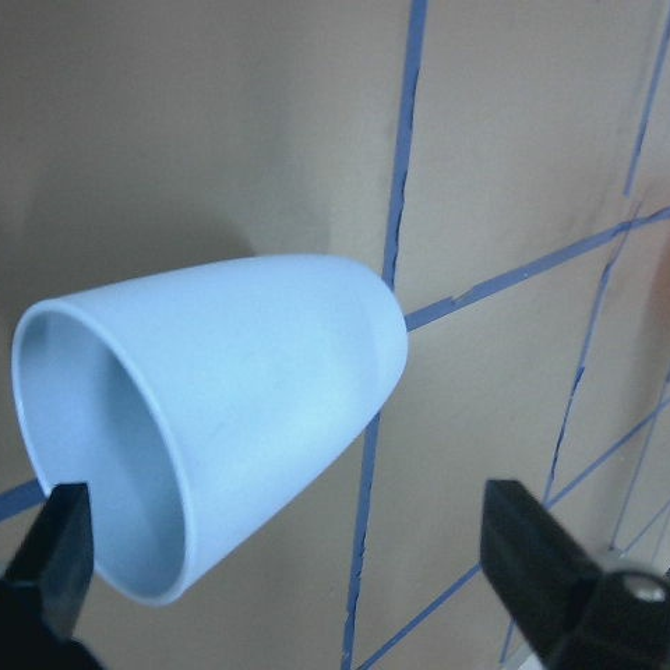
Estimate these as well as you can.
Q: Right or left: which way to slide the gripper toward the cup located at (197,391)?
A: Should be left.
